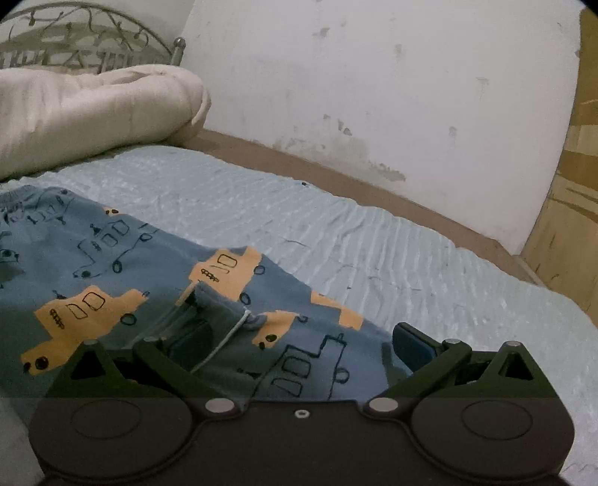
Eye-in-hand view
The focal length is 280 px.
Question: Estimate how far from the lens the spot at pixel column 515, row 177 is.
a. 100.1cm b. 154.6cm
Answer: a.

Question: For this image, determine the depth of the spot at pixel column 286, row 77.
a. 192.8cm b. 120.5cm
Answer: b.

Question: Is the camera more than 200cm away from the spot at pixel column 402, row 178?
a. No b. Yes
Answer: a.

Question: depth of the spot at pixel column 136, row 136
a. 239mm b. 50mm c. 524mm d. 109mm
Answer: c.

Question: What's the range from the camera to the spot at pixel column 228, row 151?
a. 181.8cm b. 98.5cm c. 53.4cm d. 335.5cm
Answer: b.

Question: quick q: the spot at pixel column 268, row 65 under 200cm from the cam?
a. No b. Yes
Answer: b.

